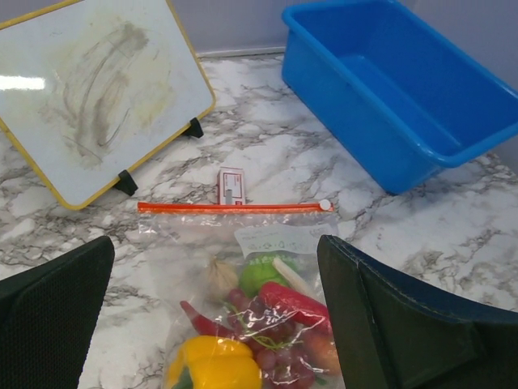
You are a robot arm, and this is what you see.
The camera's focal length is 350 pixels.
* **the green round fruit @ (258, 273) left or right of hand:** Right
* **the red chili @ (282, 299)/the zipper @ (146, 207) closer to jaws:** The red chili
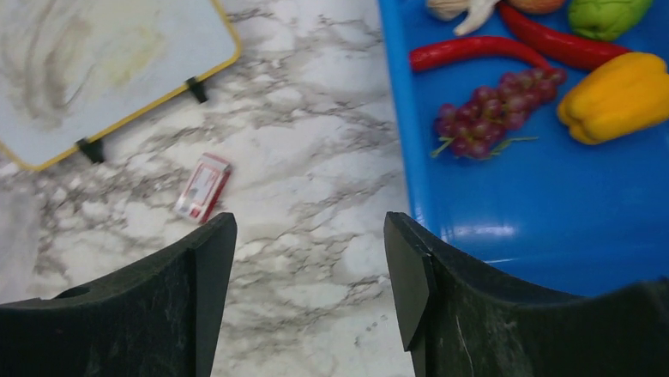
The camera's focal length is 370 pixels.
* **the blue bin @ (566, 211) left or right of hand:** Right
* **the green fruit @ (611, 1)/the yellow pepper @ (623, 100) closer to jaws:** The yellow pepper
